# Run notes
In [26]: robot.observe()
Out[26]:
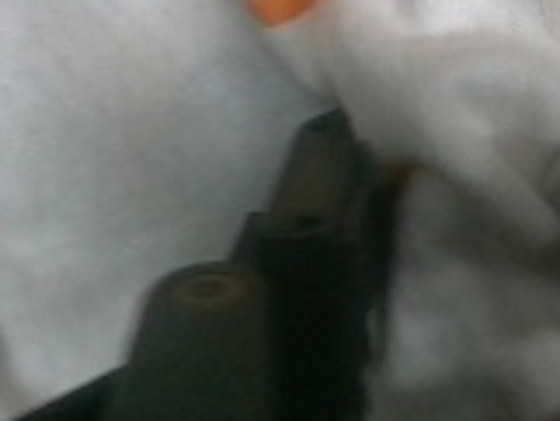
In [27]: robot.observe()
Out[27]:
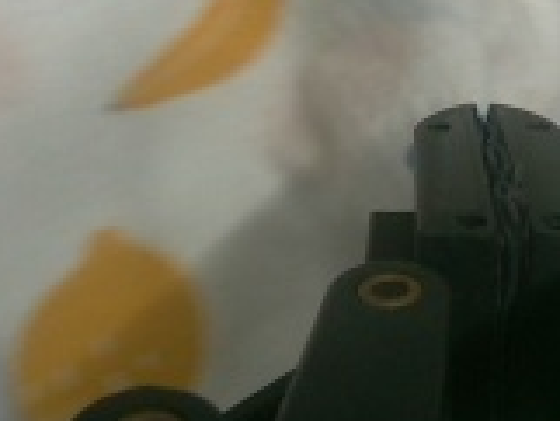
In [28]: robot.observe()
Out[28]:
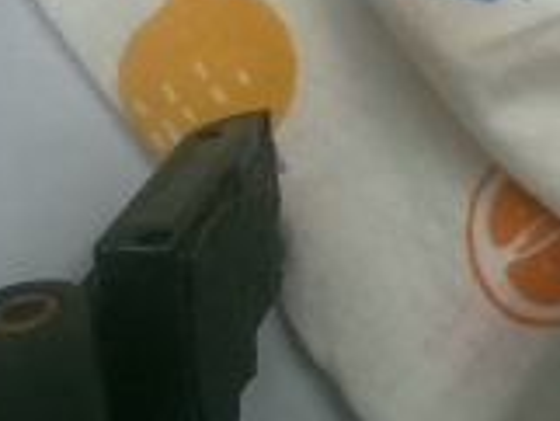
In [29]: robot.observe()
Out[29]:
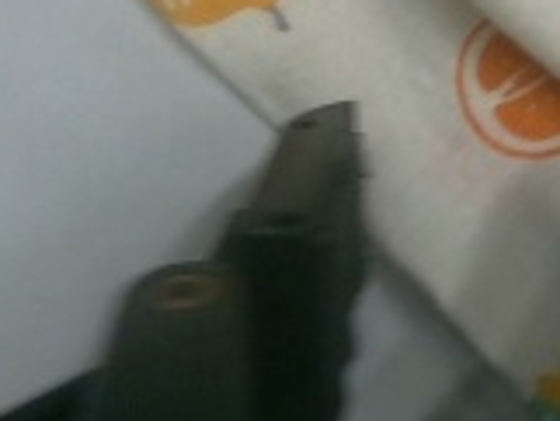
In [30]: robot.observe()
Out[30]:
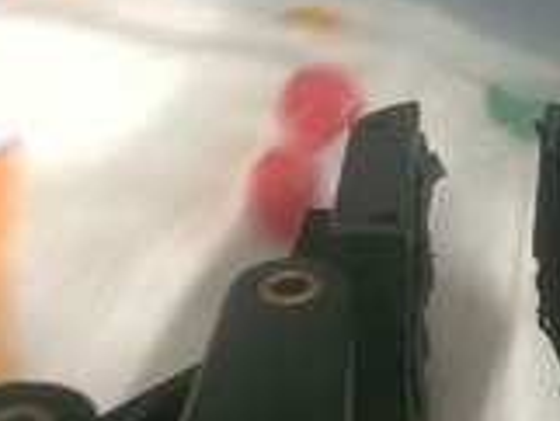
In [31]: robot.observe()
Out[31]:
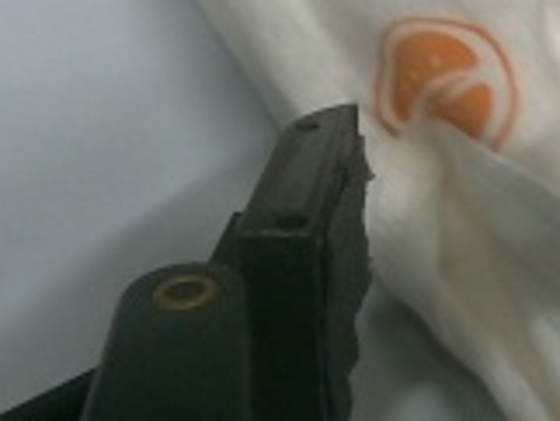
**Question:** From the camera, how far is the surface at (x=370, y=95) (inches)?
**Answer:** 4.4 inches

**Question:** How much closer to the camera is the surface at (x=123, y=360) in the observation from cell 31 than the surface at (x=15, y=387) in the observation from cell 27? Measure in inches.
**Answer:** 2.4 inches

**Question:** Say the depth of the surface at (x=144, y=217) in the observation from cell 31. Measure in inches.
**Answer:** 5.3 inches

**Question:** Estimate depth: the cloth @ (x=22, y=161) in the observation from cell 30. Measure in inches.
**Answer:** 5.4 inches

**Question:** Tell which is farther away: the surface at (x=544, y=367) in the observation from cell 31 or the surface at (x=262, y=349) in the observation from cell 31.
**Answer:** The surface at (x=544, y=367) in the observation from cell 31

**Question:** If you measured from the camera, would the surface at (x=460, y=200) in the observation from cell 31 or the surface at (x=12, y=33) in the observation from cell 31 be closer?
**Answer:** The surface at (x=460, y=200) in the observation from cell 31

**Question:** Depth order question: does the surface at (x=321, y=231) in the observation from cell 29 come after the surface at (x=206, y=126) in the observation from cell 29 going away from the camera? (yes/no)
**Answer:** No

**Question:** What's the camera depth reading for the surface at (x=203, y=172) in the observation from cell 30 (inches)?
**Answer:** 5.5 inches

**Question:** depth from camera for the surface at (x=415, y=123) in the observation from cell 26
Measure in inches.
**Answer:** 3.3 inches

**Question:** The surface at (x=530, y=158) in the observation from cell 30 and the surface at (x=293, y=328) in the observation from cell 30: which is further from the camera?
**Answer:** The surface at (x=530, y=158) in the observation from cell 30

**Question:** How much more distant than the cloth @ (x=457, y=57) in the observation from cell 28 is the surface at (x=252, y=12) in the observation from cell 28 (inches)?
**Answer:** 0.8 inches

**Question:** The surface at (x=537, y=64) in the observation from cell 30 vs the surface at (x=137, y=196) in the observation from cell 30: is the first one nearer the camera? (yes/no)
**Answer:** No

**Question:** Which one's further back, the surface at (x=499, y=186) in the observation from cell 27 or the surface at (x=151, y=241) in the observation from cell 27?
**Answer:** The surface at (x=151, y=241) in the observation from cell 27

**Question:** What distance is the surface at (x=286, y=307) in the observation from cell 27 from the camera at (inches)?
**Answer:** 4.4 inches

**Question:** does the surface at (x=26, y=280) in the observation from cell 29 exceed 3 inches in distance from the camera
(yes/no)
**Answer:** Yes

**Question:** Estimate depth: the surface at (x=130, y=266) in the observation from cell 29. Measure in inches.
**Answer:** 4.5 inches

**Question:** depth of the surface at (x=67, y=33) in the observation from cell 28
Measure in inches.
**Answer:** 5.1 inches

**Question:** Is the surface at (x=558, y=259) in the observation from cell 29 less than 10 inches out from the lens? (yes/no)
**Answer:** Yes

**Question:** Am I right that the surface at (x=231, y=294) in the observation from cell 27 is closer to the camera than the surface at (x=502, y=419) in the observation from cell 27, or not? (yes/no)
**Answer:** No

